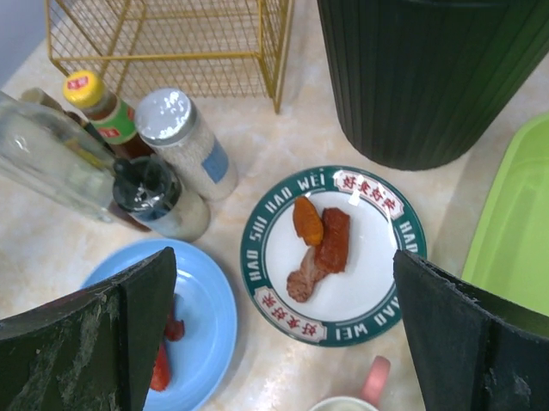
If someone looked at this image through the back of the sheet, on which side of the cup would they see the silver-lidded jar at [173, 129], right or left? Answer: right
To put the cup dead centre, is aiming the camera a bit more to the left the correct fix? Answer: no
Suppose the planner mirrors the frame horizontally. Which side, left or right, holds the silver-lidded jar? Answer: right
